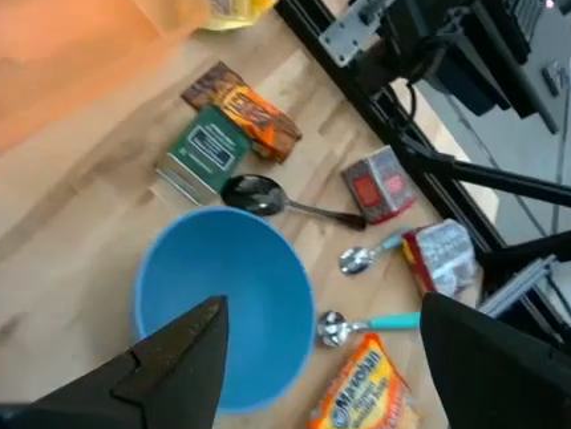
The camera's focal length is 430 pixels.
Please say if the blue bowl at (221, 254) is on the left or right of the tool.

left

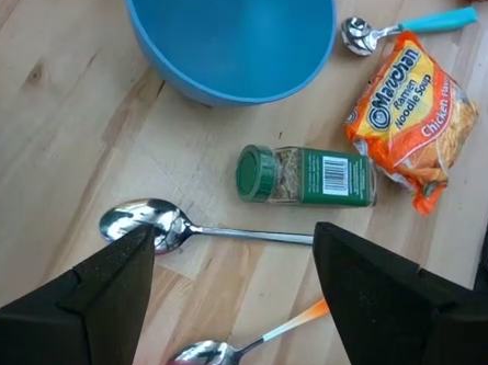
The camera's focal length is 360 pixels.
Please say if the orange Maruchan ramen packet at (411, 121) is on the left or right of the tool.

right

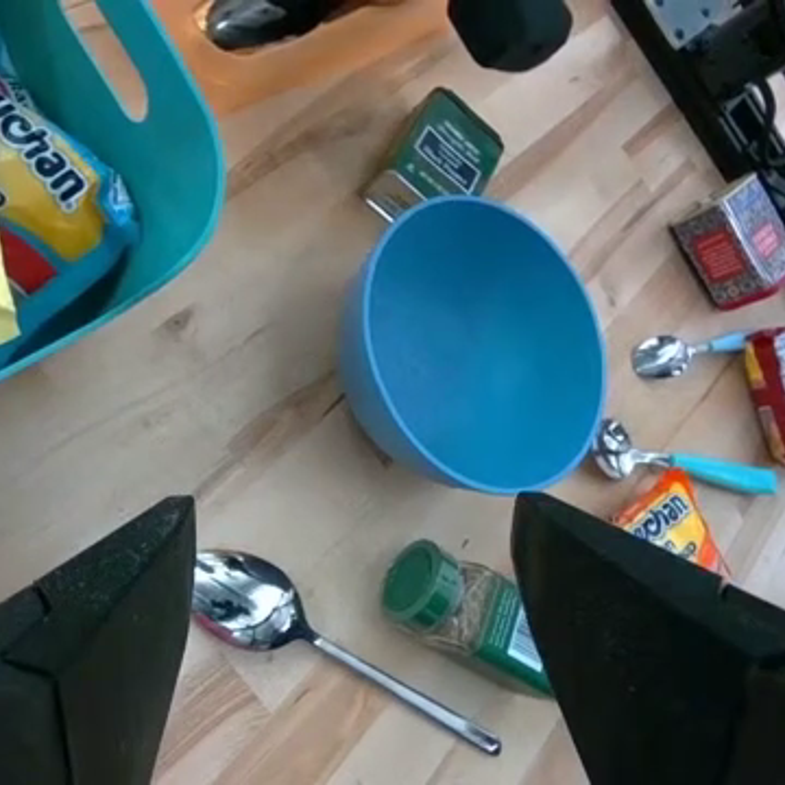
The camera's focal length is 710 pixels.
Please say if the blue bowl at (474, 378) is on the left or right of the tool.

right

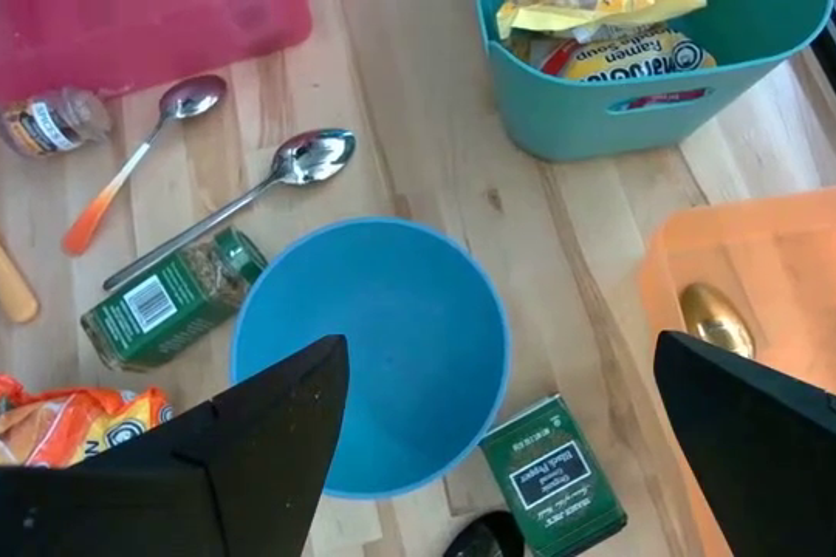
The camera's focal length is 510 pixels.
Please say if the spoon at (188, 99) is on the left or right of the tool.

left

